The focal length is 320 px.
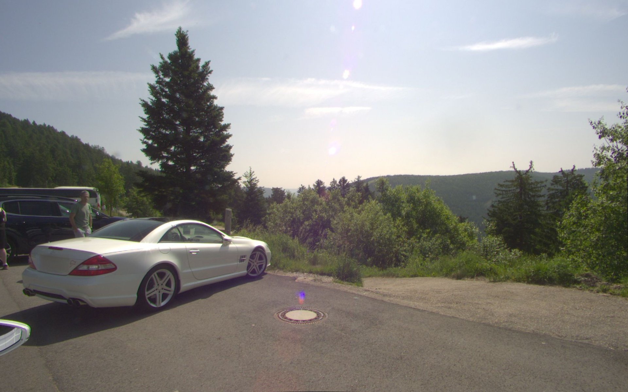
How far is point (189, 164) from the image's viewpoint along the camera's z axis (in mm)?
18215

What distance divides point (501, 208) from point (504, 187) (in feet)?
22.4

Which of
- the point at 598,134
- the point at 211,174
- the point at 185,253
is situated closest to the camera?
the point at 185,253

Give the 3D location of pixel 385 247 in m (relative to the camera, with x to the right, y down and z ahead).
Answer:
(3.17, 1.97, 14.31)

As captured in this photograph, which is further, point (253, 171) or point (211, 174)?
point (253, 171)

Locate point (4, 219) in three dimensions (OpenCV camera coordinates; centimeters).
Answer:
(-702, 38, 727)

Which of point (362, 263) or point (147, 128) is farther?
point (147, 128)

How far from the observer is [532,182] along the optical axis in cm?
5276

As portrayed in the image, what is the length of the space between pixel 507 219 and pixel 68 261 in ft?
181

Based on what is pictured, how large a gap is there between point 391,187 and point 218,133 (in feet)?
35.8

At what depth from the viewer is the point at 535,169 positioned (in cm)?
5142

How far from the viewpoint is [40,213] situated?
9248 millimetres

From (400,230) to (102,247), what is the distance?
43.6 feet

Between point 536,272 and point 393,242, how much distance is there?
7043 millimetres

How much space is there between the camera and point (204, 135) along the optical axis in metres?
18.8

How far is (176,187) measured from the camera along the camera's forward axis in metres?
18.5

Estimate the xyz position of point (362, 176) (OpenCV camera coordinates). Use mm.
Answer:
(4506, -2271, 30110)

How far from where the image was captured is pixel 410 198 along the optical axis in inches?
709

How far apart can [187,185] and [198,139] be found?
2.55m

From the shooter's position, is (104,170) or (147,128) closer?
(147,128)

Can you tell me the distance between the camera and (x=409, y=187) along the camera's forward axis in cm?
1803

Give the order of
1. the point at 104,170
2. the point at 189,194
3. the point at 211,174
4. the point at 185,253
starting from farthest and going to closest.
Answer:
the point at 104,170
the point at 211,174
the point at 189,194
the point at 185,253

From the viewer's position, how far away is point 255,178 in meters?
31.2
